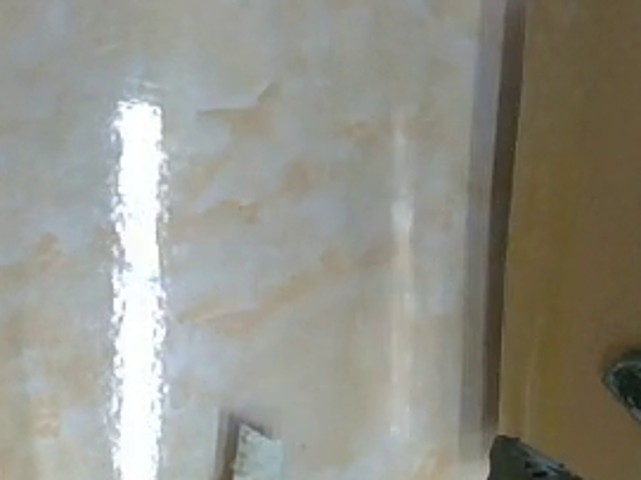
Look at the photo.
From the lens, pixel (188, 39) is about 26.0 cm away.
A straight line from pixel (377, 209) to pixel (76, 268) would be 10.2 cm long.
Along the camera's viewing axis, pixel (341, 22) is 28.7 cm out.
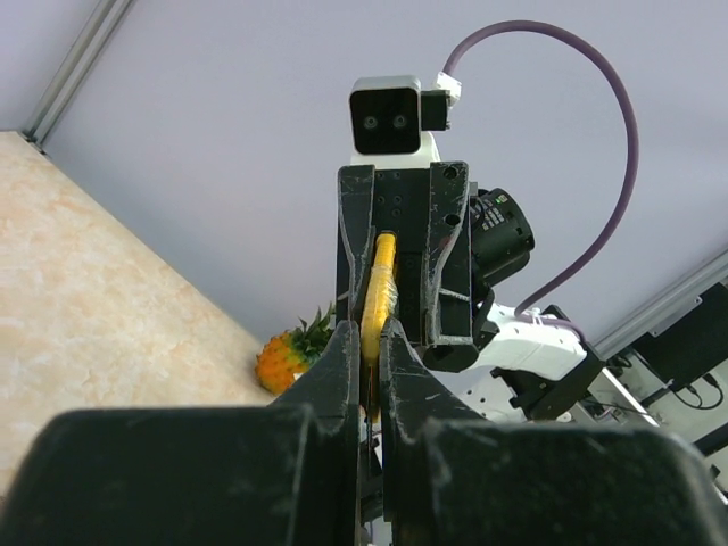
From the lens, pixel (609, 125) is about 72.6 cm away.
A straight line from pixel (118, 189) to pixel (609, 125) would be 87.9 cm long.
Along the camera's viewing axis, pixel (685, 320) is 94.0 cm out.
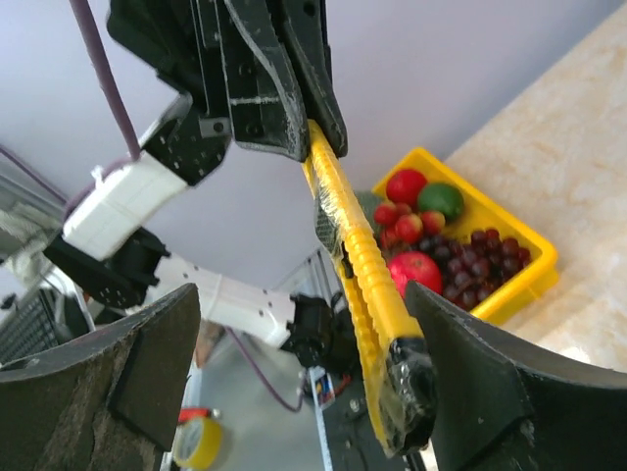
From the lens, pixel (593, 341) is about 39.9 cm away.
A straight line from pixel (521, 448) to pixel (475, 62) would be 77.4 cm long.
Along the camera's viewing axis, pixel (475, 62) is 69.9 cm out.
